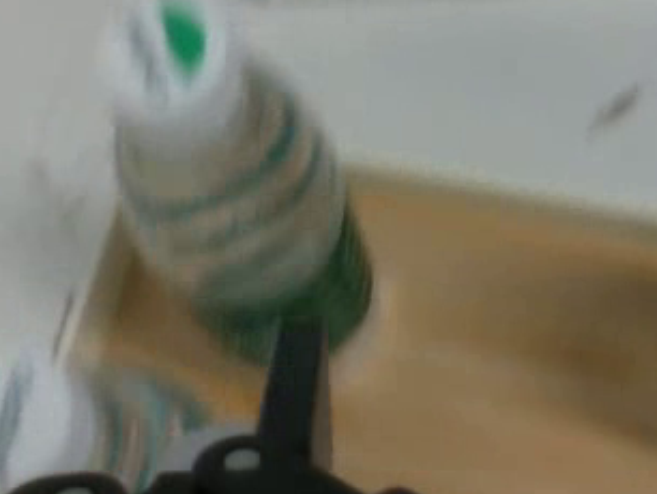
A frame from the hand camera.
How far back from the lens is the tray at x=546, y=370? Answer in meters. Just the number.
0.444
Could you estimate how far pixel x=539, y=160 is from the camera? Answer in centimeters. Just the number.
48.0
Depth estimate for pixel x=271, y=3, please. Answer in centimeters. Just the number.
51.8
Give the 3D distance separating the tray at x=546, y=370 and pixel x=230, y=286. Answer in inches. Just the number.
5.6
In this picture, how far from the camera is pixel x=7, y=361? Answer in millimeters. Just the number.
276
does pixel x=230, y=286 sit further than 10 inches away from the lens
yep
